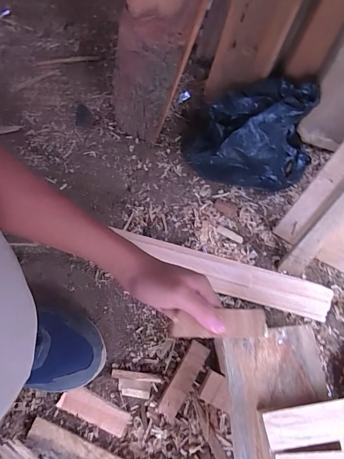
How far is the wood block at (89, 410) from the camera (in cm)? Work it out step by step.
Edge pixels: (62, 394), (127, 426)
True span: about 10.4 cm
Span in pixels = sqrt((127 - 62)^2 + (426 - 394)^2) = 72 px
Focal length: about 320 px
Distance from the camera = focal length * true span / span in pixels = 320 * 10.4 / 72 = 46.2 cm
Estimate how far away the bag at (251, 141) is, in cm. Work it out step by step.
Edge pixels: (183, 154), (308, 155)
True span: about 22.3 cm
Span in pixels = sqrt((308 - 183)^2 + (155 - 154)^2) = 125 px
Distance from the camera = focal length * true span / span in pixels = 320 * 22.3 / 125 = 57.1 cm
